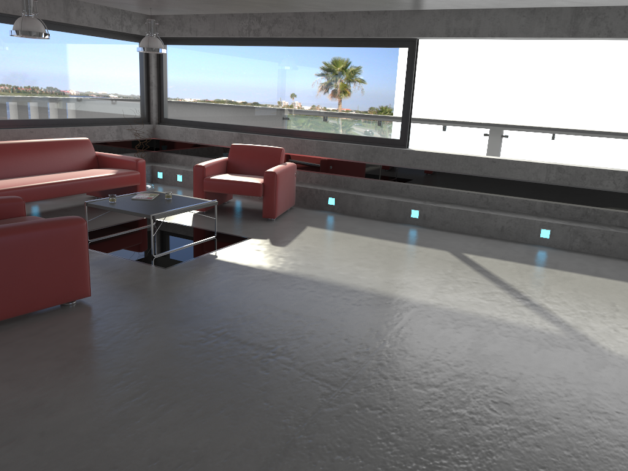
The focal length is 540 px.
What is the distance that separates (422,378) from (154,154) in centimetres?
782

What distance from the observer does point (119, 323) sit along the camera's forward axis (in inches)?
153

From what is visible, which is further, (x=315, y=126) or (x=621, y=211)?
(x=315, y=126)

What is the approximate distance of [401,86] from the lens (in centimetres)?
772

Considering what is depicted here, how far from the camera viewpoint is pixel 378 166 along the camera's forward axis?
791 centimetres

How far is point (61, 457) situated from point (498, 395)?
235 centimetres

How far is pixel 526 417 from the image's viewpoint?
2991 mm

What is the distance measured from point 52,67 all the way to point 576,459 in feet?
26.9

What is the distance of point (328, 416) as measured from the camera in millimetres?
2900

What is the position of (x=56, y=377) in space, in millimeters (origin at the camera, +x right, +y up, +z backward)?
(-1480, -817, -3129)

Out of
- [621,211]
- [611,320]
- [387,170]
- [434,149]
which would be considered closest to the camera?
[611,320]

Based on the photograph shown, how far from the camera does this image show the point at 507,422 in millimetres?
2934

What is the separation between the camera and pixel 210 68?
9170 millimetres

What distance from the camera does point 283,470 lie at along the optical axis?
97.0 inches

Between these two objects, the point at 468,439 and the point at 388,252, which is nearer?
the point at 468,439

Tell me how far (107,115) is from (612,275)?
7719 mm

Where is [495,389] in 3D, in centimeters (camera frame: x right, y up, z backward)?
(109, -92, -327)

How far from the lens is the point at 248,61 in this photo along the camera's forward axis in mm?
8805

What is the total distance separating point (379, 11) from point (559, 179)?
3.29 m

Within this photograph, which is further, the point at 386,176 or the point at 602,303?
the point at 386,176

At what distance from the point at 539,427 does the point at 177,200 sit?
4.40 meters

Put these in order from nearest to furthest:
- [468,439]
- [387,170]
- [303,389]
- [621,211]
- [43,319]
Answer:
[468,439]
[303,389]
[43,319]
[621,211]
[387,170]

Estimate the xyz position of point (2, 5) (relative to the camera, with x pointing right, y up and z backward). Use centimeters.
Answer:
(-404, 298, -706)
